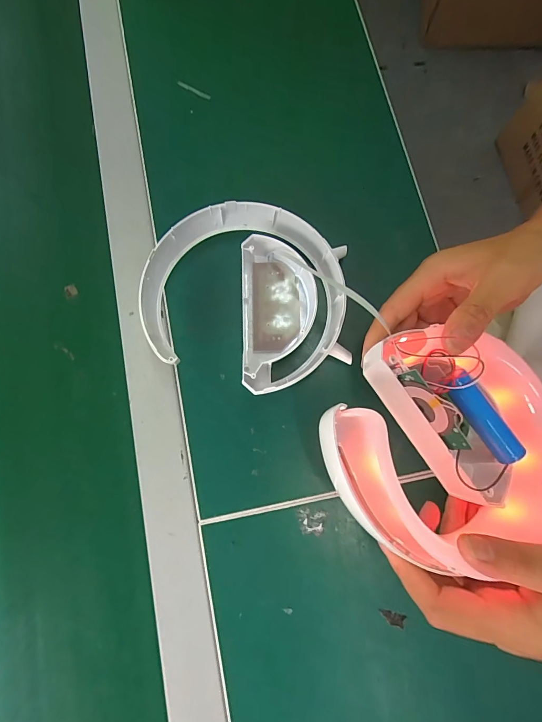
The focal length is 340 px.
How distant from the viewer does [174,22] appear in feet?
1.189

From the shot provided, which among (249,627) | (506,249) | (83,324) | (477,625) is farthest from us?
(83,324)

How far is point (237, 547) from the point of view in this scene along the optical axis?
10.45 inches

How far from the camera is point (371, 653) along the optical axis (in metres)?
0.256

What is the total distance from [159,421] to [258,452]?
3.35 inches

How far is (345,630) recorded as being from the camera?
0.259 meters

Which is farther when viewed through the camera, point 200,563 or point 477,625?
point 200,563

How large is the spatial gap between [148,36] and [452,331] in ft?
1.420

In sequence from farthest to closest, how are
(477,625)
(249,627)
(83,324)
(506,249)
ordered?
(83,324) → (249,627) → (506,249) → (477,625)

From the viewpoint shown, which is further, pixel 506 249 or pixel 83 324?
pixel 83 324

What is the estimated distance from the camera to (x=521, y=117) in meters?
1.012

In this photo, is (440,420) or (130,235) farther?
(130,235)

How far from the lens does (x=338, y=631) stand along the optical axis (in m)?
0.259

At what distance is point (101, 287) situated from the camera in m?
0.311

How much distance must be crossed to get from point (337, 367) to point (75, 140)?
0.347 meters

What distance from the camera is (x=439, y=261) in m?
0.239

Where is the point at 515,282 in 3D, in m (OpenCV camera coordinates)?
(0.149, -0.048, 0.212)

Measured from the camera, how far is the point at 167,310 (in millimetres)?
302

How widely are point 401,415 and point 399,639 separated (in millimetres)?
165

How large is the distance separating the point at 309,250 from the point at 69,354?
232 mm

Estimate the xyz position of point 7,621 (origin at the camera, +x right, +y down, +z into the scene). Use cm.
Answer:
(-20.0, 19.7, 26.0)

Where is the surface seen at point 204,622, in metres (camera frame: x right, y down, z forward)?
(-0.049, 0.191, 0.255)

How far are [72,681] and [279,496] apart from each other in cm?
20.4
